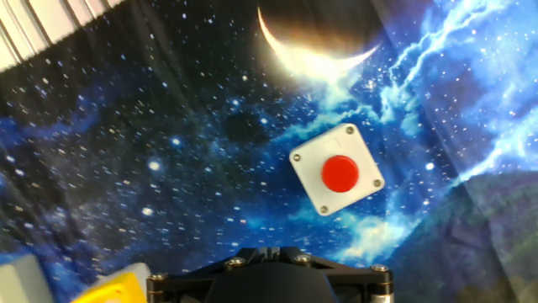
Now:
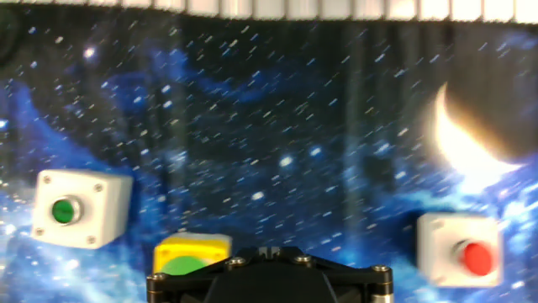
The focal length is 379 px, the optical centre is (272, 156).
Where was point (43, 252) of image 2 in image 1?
out of view
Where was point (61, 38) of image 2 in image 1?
out of view
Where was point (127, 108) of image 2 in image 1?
out of view
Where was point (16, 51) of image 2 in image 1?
out of view
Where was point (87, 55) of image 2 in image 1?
out of view
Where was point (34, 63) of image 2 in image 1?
out of view
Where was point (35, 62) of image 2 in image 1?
out of view
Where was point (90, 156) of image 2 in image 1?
out of view
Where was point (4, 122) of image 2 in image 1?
out of view
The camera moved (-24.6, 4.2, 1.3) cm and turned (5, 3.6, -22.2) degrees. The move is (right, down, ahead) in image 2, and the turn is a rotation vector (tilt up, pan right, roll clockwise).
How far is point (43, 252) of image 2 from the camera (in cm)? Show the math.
In image 1: out of view, so can't triangulate
Depth by eye: about 41.4 cm
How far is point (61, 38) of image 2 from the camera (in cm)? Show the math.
In image 1: out of view, so can't triangulate
Depth by eye: about 41.6 cm
